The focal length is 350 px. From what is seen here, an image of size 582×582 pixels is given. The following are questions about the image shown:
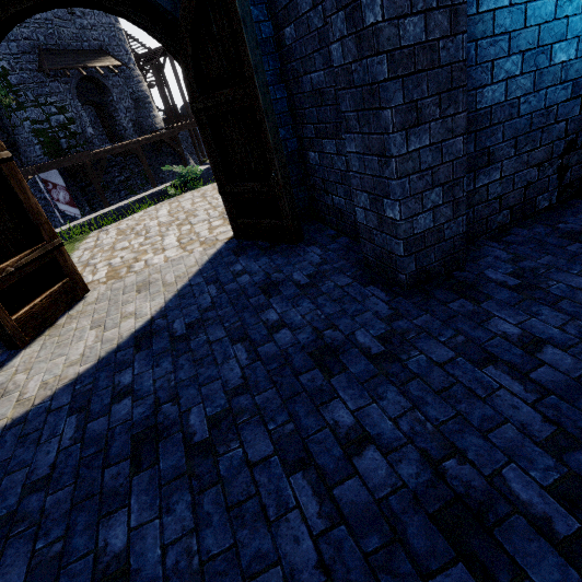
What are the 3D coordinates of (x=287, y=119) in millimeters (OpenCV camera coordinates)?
(-56, -2557, 5141)

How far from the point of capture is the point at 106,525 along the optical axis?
7.07 feet

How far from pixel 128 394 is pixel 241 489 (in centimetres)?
154

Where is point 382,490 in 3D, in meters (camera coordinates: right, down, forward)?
(0.50, 1.09, 1.94)

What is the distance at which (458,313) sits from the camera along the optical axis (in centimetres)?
302

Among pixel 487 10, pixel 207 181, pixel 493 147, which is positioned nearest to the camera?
pixel 487 10

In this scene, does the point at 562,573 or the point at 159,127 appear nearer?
the point at 562,573

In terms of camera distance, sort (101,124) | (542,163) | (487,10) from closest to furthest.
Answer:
(487,10) → (542,163) → (101,124)

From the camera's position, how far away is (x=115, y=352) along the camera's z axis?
3786 millimetres

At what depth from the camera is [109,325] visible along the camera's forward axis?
4352mm

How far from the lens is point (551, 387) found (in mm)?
2210

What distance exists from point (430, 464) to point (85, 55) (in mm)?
28971

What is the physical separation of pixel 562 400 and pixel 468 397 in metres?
0.52

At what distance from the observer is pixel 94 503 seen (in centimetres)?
230

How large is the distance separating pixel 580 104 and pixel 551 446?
3.89 meters

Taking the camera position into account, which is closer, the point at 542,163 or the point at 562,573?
the point at 562,573

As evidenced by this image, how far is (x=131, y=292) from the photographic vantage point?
16.6 feet

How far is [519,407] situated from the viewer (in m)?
2.15

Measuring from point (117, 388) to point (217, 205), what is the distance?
611cm

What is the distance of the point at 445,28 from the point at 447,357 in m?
2.48

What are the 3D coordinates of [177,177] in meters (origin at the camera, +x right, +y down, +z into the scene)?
(-3.89, -3.91, 12.00)

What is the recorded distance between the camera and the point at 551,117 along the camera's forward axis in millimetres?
3683

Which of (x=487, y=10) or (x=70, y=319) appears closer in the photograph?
(x=487, y=10)
